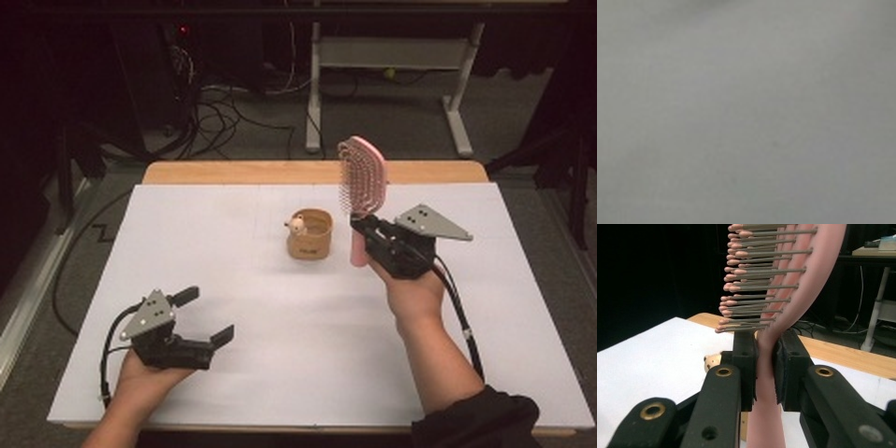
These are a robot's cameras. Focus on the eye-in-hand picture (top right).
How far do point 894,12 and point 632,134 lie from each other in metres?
0.160

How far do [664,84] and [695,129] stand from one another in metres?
0.030

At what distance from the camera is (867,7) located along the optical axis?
0.872ft

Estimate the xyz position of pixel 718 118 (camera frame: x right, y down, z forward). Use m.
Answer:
(-0.011, 0.002, 0.198)

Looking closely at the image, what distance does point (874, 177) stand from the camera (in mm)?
182

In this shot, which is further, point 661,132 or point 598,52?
point 598,52

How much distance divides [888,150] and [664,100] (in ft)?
0.301

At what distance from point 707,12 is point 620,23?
1.71 inches

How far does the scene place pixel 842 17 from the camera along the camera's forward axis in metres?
0.258

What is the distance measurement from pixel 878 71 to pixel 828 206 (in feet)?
0.272

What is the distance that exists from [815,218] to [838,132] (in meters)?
0.042

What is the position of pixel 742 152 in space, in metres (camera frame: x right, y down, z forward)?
(-0.001, 0.015, 0.186)

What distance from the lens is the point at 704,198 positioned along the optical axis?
0.561ft

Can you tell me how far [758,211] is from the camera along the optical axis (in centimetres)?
16.9

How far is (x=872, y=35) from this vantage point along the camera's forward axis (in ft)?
0.814

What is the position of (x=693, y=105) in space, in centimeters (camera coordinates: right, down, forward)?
(-2.1, -0.3, 20.2)

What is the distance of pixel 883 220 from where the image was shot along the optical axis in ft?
0.556

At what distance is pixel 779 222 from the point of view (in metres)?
0.166

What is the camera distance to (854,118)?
0.203 meters
